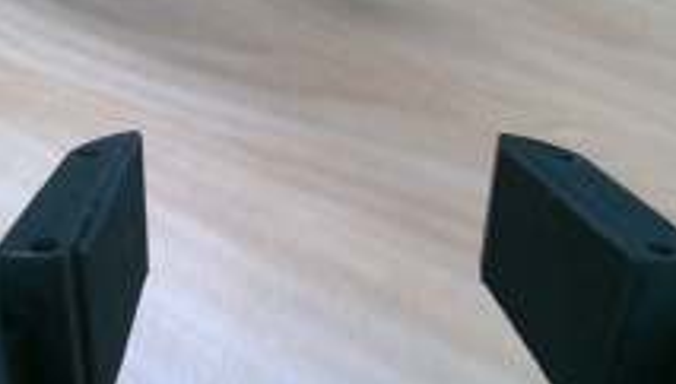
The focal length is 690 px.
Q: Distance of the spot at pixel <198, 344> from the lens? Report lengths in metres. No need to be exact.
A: 0.15 m
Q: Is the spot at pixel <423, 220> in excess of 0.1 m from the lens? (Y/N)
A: Y
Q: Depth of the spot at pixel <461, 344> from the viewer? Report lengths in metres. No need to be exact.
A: 0.17 m
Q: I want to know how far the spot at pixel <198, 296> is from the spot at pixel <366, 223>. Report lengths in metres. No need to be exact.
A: 0.05 m
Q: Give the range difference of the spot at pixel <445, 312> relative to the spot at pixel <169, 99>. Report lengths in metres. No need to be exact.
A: -0.03 m
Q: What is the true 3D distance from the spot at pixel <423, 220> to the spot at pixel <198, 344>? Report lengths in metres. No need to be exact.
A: 0.07 m
